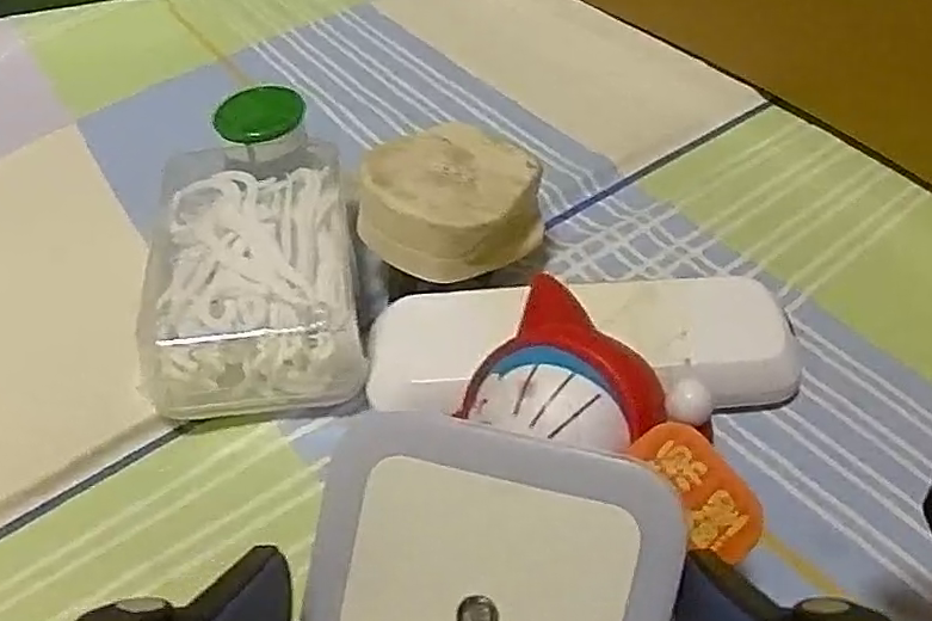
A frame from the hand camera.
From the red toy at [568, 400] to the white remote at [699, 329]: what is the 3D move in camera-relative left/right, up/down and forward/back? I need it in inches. 1.5 inches right / 0.6 inches up / 1.9 inches forward
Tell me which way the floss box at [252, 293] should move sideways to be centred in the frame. Right
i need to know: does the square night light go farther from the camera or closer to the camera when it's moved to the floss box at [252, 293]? Farther
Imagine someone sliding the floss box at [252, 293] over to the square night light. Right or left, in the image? Right
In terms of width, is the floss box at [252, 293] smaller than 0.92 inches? No
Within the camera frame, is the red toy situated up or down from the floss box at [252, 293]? Down
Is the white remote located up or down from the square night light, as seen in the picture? Up
